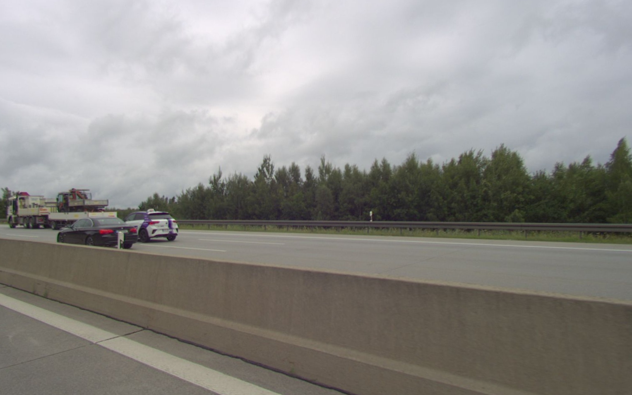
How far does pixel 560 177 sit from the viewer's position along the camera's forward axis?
5268 cm

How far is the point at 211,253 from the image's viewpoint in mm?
14935

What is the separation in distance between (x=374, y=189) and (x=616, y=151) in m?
30.2

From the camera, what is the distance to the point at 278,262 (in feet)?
39.6

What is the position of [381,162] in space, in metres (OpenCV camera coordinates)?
(10.03, -5.18, 64.77)

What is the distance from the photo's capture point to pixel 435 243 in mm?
17761

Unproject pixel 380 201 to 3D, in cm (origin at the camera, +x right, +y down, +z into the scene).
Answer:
(958, 65, 6263)

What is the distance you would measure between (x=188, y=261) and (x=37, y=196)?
37.3 meters

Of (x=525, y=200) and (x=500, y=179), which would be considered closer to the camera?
(x=525, y=200)

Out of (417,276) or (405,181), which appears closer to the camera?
(417,276)

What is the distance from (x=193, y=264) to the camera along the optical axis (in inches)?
463

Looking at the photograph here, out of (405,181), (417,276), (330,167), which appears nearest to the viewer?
(417,276)

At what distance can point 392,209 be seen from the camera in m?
58.5

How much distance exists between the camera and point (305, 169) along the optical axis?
7534 cm

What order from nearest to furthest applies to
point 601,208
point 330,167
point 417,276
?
point 417,276, point 601,208, point 330,167

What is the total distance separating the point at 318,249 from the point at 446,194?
45689 millimetres

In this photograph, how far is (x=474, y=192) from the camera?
5292 cm

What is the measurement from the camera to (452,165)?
59254 mm

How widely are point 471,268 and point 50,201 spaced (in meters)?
43.4

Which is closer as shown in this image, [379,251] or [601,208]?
[379,251]

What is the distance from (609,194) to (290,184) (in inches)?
1826

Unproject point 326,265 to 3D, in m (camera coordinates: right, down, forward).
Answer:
(0.27, 1.81, 11.37)

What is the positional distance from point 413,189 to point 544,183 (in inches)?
583
